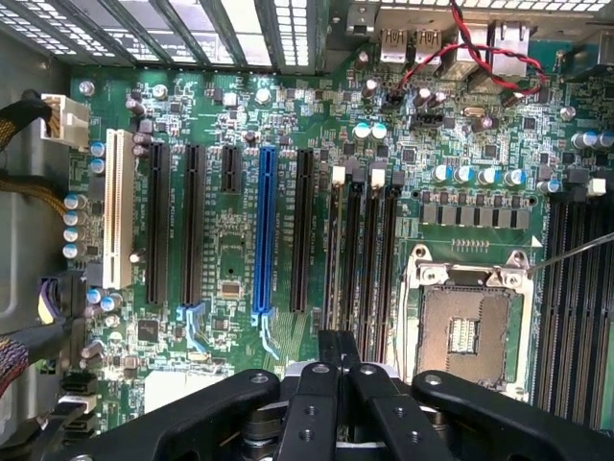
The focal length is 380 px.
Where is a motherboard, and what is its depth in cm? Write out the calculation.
Location: (254, 213)
Endpoints: (64, 250), (549, 216)
Apparent span = √((549 − 64)² + (250 − 216)²) = 486 px
Real span ≈ 27.4 cm
Distance from the camera = focal length × real span ÷ apparent span = 380 × 27.4 ÷ 486 = 21.4 cm
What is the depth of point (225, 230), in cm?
21.6
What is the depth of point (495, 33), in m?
0.179
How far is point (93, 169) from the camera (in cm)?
20.6
